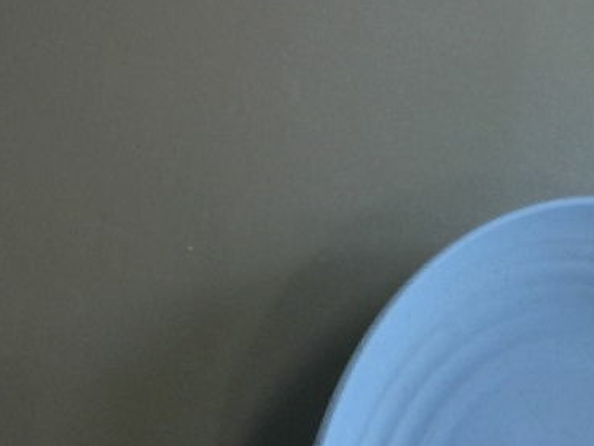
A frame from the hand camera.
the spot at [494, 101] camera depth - 27 cm
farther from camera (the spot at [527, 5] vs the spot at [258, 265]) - the spot at [527, 5]
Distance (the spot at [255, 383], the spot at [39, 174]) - 8 cm
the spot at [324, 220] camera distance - 23 cm
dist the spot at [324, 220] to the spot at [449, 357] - 5 cm
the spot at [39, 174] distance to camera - 20 cm
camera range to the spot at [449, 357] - 22 cm
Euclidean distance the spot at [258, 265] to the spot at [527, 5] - 15 cm
